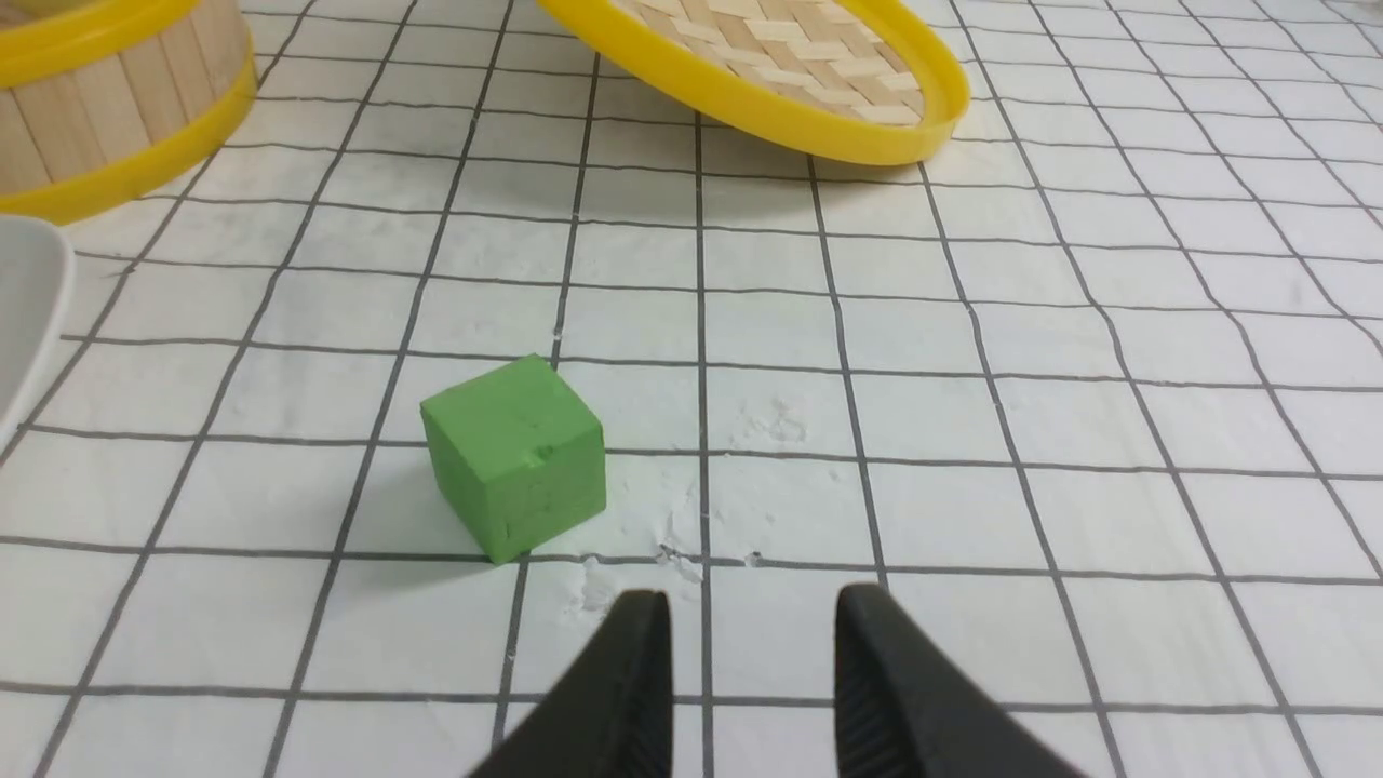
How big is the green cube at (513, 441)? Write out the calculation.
True size ≈ 4.7 cm
Endpoints: (480, 375), (559, 534)
Apparent size = √((559 - 480)² + (534 - 375)²) = 178 px
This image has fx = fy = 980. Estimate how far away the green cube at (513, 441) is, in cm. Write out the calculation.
Depth = focal length · true size / apparent size = 980 · 4.7 / 178 = 25.9 cm
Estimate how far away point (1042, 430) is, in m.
0.305
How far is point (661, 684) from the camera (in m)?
0.106
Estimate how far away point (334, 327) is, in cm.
32.1
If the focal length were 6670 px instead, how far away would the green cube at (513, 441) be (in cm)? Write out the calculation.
Depth = focal length · true size / apparent size = 6670 · 4.7 / 178 = 176.1 cm
